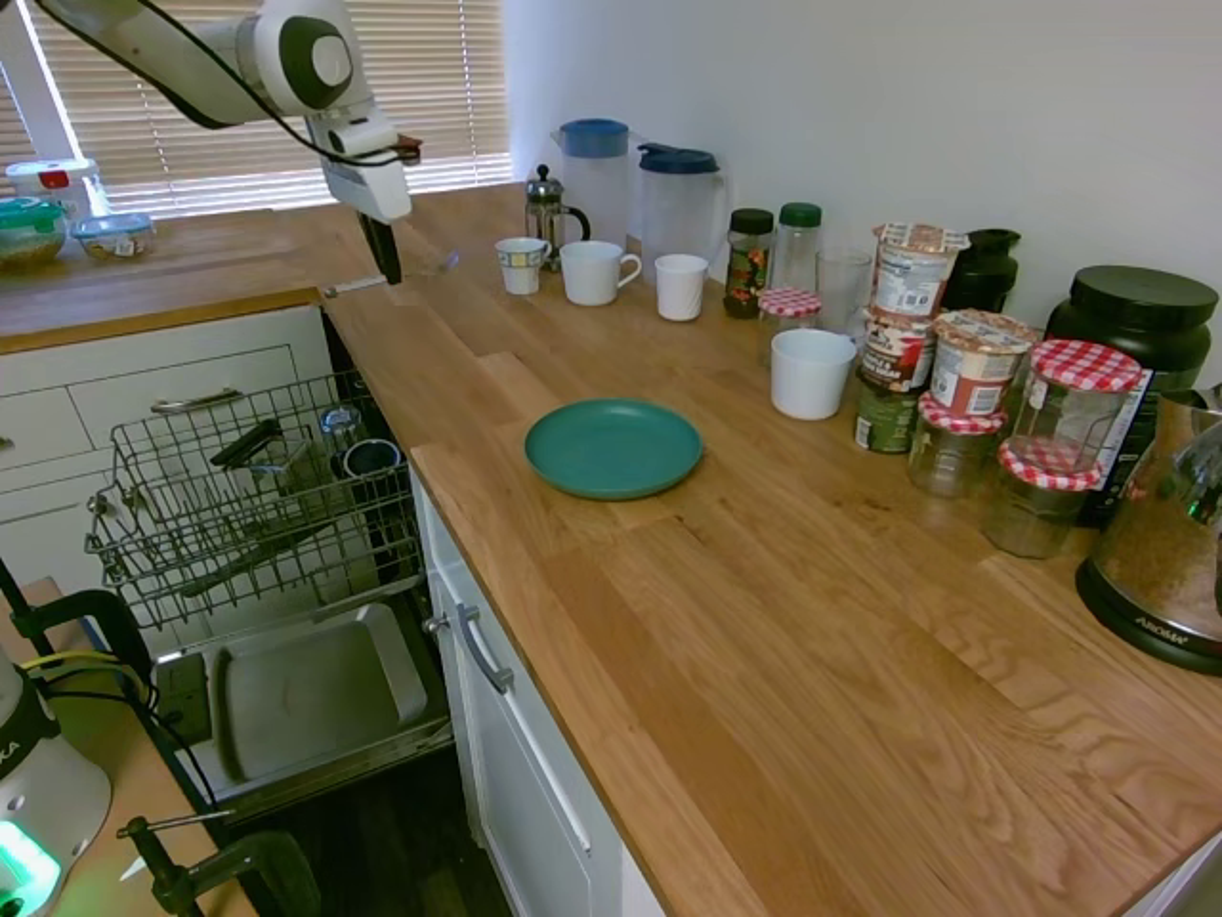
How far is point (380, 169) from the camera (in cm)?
84.3
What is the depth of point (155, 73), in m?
0.716
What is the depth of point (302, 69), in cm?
73.8
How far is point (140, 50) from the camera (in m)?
0.685
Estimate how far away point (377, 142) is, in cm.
83.6
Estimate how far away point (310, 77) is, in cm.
74.6
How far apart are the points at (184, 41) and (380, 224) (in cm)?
26.9
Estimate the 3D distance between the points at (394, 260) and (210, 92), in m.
0.280
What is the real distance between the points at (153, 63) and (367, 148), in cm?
20.8
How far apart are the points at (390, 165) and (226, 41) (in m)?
0.189
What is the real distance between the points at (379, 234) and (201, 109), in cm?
23.2
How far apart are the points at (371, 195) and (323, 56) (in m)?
0.143
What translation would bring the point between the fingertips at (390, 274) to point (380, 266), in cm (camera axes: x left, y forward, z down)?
0.7, -2.0, -0.5
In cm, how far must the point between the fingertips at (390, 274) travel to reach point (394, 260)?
2.5
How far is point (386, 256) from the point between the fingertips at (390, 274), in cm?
3.2
